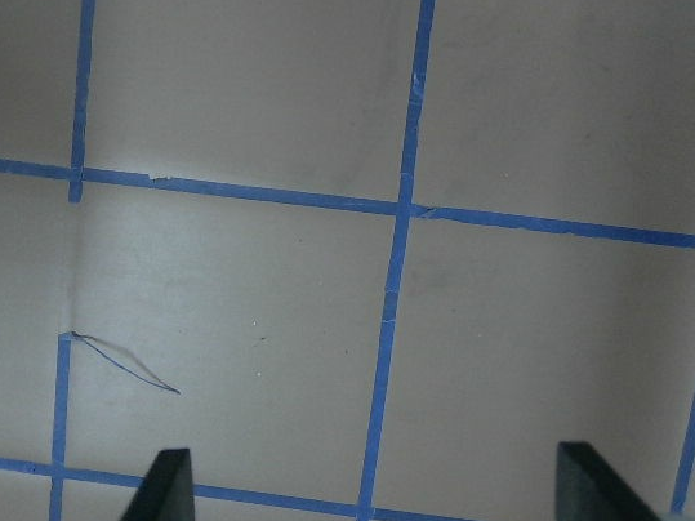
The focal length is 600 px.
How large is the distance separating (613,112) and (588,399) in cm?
21.2

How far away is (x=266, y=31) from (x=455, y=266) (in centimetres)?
21.8

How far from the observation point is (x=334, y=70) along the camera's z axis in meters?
0.426

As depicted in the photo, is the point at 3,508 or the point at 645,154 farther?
the point at 3,508

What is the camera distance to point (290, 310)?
45.3 cm

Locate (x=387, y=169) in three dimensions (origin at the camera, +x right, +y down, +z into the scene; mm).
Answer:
(29, -66, 436)

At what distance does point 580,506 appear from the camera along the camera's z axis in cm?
13.4

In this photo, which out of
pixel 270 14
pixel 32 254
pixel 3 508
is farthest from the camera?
pixel 3 508

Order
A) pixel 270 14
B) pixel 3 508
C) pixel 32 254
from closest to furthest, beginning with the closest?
pixel 270 14, pixel 32 254, pixel 3 508

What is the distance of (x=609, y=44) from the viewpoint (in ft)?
1.383

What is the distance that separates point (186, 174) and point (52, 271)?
12.8 cm

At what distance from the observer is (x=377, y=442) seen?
1.535ft

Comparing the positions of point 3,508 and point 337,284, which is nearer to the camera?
point 337,284

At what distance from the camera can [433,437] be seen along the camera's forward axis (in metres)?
0.467

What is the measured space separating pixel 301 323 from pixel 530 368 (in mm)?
176

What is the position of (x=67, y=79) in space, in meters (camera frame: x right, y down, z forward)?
(-0.204, -0.132, 0.428)

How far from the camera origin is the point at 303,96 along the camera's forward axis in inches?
16.87

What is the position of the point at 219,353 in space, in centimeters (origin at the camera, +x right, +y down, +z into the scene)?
(-9.8, 7.2, 45.8)

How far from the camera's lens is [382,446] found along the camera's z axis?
18.44 inches

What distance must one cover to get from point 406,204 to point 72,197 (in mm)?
249

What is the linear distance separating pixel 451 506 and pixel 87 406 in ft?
0.968

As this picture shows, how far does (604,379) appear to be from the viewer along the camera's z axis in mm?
459
